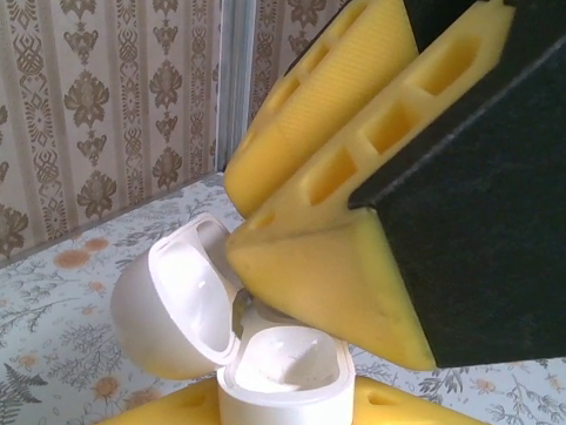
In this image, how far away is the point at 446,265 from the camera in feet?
0.206

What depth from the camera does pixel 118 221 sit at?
63.9 cm

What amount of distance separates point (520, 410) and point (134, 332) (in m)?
0.464

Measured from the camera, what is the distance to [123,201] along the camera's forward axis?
706 mm

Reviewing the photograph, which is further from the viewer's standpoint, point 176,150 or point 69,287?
point 176,150

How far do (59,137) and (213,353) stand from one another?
1.942 ft

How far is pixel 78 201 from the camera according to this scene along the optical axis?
0.632 m

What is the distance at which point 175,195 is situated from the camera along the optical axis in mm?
728

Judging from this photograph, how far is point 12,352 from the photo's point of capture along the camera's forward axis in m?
0.412

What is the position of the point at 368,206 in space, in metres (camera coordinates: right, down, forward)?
(0.011, -0.001, 0.059)

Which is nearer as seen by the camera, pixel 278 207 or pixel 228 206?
pixel 278 207

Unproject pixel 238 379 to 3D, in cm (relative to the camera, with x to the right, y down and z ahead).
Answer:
(-0.7, 2.5, 6.8)

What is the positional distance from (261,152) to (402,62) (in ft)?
0.127

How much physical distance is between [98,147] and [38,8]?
0.185m

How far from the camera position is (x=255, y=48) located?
785 mm

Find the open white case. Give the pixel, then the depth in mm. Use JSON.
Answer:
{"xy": [284, 420], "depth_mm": 61}

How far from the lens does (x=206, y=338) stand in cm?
6.7

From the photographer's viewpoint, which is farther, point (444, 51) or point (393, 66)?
point (393, 66)
